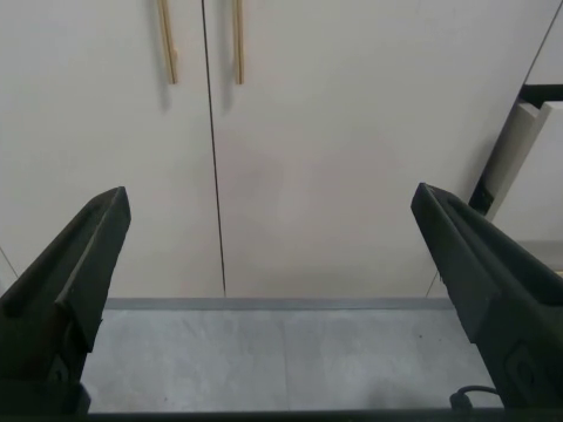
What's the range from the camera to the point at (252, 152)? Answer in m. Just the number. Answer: 0.544
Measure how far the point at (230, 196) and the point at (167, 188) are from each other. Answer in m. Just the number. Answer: 0.097
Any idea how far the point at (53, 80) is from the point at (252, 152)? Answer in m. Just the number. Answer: 0.271
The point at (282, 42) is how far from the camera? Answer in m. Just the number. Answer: 0.453
